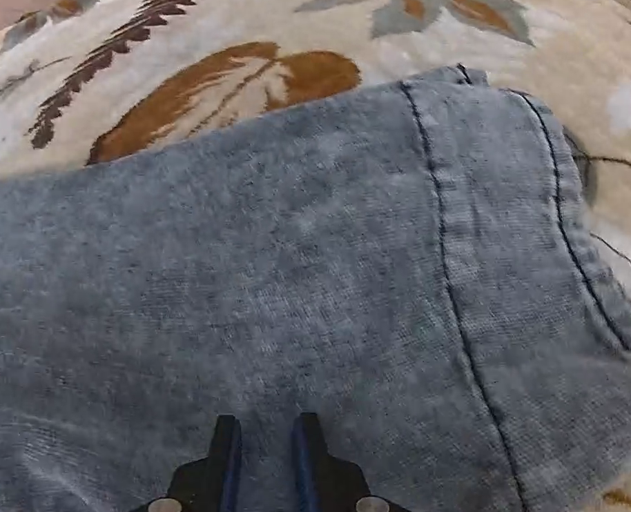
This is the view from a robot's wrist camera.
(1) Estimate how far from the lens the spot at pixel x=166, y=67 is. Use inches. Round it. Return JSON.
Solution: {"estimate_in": 9}
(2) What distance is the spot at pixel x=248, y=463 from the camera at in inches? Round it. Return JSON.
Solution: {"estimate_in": 4}
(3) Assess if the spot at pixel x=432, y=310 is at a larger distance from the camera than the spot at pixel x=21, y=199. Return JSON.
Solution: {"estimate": false}
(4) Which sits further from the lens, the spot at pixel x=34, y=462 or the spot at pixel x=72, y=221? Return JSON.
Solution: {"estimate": "spot at pixel x=72, y=221"}
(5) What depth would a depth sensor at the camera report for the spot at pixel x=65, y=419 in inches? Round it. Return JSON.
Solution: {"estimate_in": 4}
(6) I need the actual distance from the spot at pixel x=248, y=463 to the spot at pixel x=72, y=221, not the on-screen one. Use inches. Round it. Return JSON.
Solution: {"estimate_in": 5}
